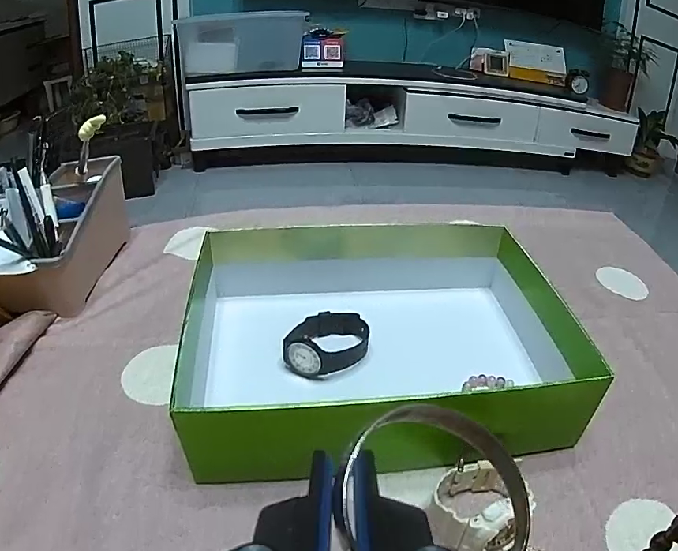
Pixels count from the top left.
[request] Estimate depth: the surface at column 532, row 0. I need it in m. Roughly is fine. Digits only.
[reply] 1.85
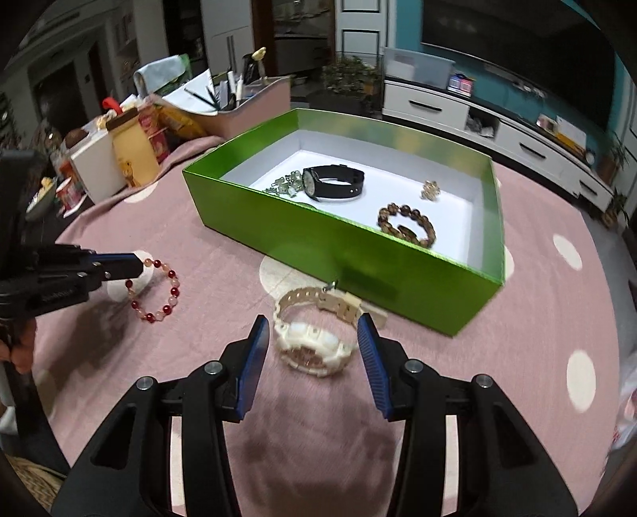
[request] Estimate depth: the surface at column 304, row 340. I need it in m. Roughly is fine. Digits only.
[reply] 0.13
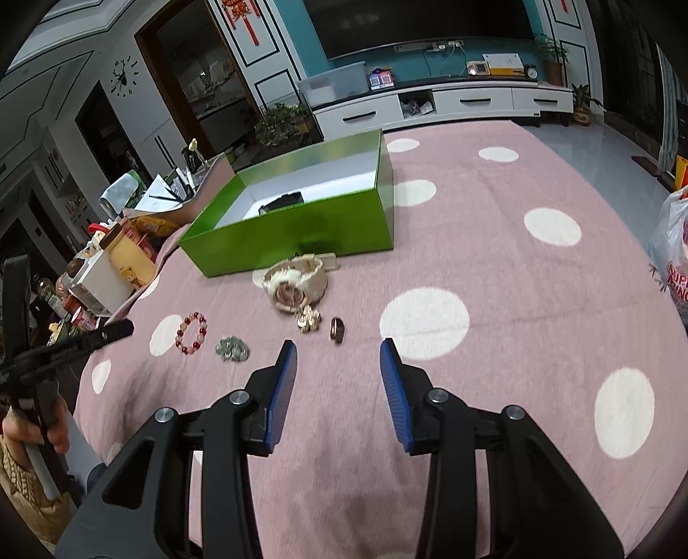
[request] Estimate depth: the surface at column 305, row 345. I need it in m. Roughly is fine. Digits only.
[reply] 0.23
